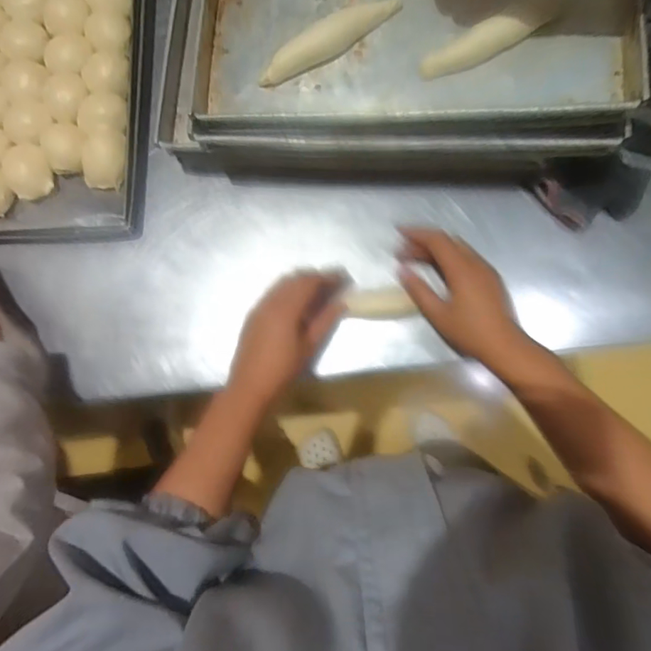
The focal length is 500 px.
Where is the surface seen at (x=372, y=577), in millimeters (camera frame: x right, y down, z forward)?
(21, 113, 226)

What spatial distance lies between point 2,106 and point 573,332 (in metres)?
0.64

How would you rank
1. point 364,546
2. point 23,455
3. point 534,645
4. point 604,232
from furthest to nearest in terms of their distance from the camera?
1. point 604,232
2. point 23,455
3. point 364,546
4. point 534,645

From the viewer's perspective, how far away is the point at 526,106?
424mm

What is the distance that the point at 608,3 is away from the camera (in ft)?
1.40

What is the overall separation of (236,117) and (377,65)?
0.14m

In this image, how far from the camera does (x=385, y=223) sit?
1.735 feet

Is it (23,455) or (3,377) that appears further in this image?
(3,377)

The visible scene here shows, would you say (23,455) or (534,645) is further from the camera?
(23,455)

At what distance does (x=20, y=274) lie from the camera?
21.38 inches

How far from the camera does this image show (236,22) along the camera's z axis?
0.48 meters

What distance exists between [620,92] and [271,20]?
0.32 meters

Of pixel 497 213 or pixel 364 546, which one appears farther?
pixel 497 213

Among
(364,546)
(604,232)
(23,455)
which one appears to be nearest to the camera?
(364,546)

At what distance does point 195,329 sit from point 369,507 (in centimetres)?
31.9

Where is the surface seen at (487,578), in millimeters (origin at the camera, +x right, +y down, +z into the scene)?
(70, 109, 217)

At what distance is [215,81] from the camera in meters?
0.47

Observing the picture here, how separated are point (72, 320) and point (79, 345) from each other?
0.095ft

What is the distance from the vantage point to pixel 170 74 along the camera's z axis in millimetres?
507

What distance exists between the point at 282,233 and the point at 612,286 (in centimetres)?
33.7

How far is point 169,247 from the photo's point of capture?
0.54 metres

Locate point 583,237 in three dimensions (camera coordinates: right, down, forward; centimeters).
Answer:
(25.6, -8.8, 49.7)

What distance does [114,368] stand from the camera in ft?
1.74
